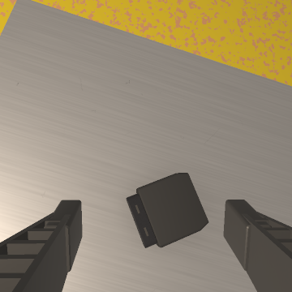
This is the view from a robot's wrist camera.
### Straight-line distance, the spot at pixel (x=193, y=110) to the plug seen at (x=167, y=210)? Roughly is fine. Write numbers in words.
six centimetres

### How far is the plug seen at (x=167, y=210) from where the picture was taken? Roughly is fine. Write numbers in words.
sixteen centimetres

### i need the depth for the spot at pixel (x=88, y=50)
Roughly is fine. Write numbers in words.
nineteen centimetres

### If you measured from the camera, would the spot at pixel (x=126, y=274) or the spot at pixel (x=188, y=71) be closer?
the spot at pixel (x=126, y=274)

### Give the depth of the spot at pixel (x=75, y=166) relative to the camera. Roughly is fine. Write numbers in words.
seventeen centimetres

